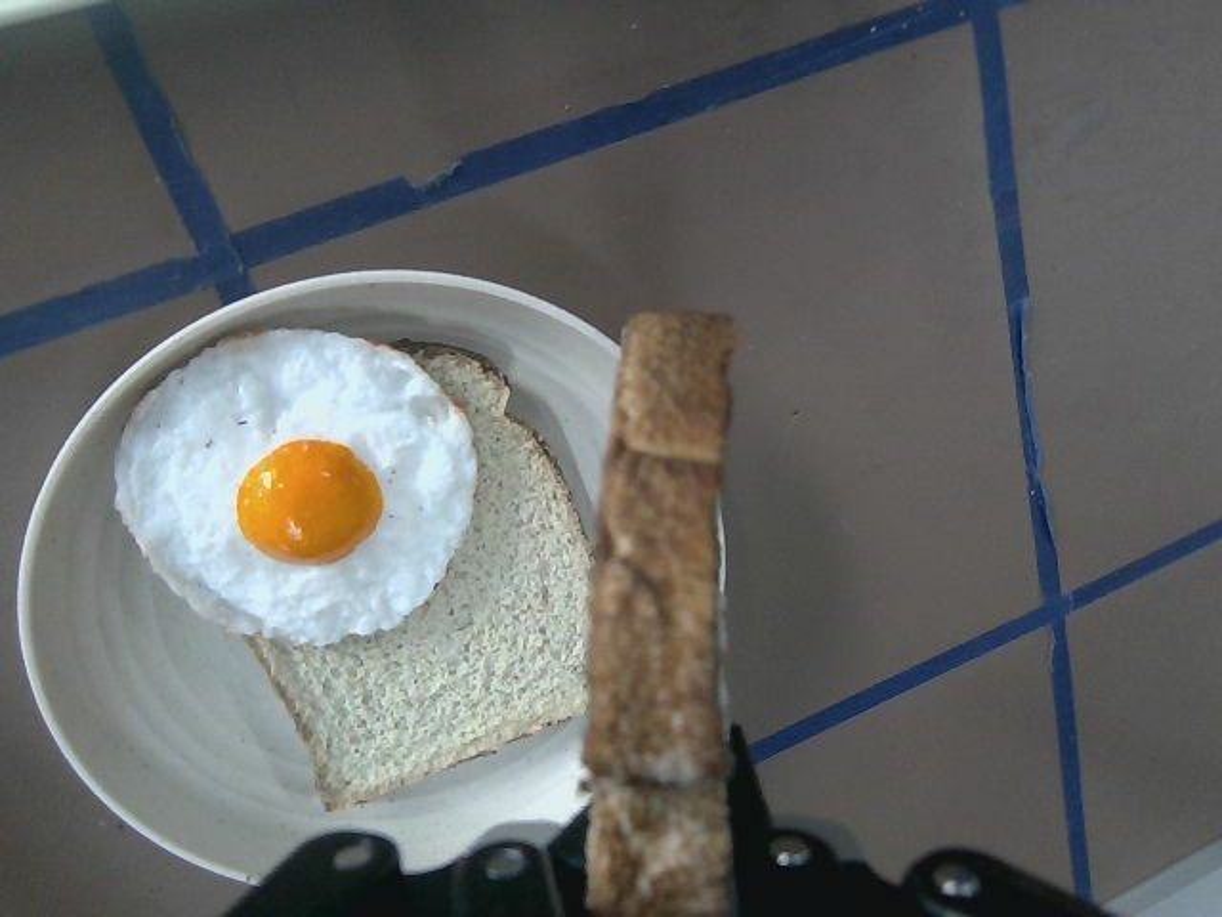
For my lab report, what is the width of the egg? A rough figure will do.

approx. 9 cm

From the camera, how far is the egg? A rough figure will do.

approx. 23 cm

Which one is more in the foreground, the bread @ [655, 753] or the plate?

the bread

